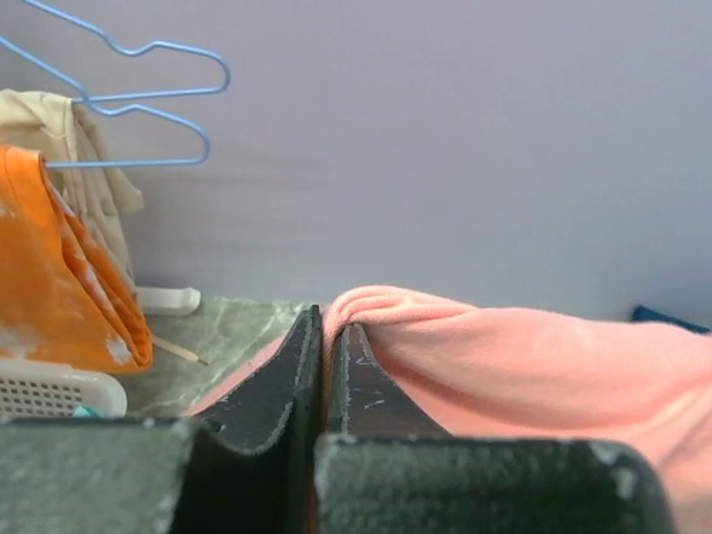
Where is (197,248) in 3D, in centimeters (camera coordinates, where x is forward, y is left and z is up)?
(69.2, 19.7, 2.3)

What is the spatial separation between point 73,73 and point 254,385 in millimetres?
511

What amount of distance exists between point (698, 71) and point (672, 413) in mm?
511

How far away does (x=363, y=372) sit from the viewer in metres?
0.101

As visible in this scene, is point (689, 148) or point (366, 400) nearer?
point (366, 400)

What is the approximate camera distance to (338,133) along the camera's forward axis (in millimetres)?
570

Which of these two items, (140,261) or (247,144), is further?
(140,261)

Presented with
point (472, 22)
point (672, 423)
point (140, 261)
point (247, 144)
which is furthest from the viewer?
point (140, 261)

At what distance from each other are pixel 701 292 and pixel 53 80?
870 mm

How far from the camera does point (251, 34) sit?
1.593ft

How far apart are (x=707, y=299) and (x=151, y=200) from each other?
2.601 feet

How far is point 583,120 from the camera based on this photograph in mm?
572

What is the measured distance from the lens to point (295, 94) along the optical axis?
0.534 m

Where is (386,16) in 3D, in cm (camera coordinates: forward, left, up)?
(47.9, -2.7, 21.7)

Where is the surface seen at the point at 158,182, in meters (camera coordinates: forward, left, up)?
(0.609, 0.216, 0.092)

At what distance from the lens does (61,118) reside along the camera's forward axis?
1.332 ft

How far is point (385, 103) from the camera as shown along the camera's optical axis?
1.791 ft

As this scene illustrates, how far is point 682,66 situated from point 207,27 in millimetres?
447

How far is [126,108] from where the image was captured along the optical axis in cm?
51.9

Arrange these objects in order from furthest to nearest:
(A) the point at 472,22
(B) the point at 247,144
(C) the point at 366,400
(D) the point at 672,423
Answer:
(B) the point at 247,144 → (A) the point at 472,22 → (D) the point at 672,423 → (C) the point at 366,400

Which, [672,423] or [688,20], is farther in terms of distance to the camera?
[688,20]

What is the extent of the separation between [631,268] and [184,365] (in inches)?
23.87

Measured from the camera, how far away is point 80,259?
0.442 m
